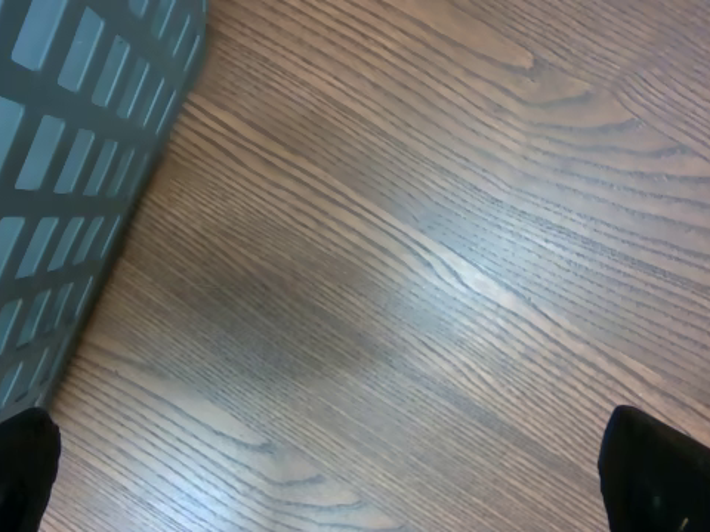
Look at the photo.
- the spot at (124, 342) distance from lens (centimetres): 29.8
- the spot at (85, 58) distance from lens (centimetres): 15.1
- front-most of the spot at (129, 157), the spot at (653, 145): spot at (129, 157)
